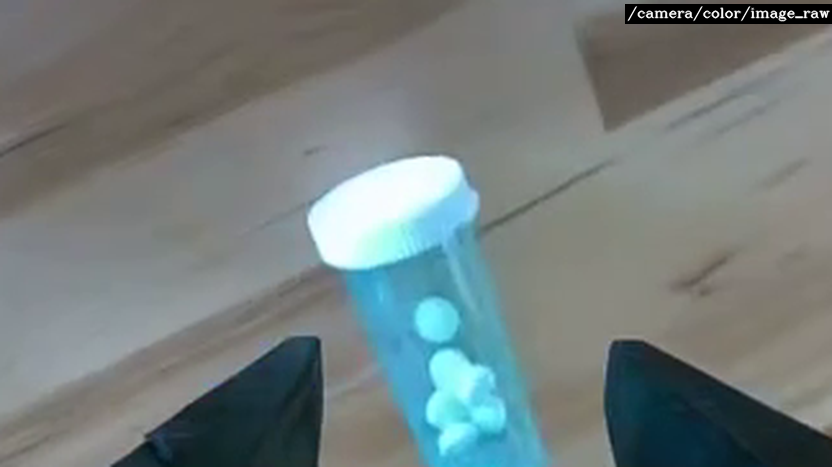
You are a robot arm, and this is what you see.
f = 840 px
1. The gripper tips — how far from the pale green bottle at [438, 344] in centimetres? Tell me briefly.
The distance separating the pale green bottle at [438, 344] from the fingertips is 4.5 centimeters.
